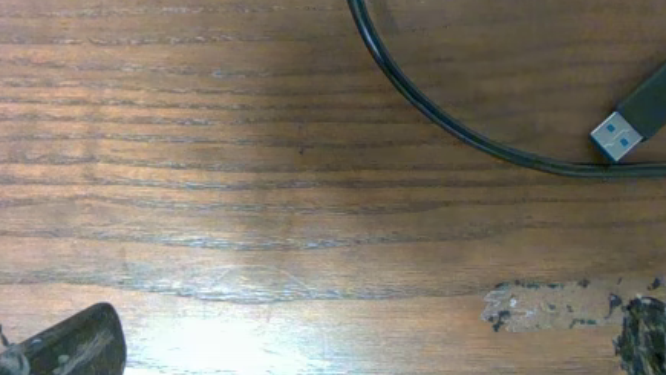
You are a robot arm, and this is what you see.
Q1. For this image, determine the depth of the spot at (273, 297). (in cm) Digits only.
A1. 16.0

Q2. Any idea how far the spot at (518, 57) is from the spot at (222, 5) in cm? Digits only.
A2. 9.8

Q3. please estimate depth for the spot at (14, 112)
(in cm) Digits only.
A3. 16.3

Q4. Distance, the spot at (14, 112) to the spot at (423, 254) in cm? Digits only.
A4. 13.8

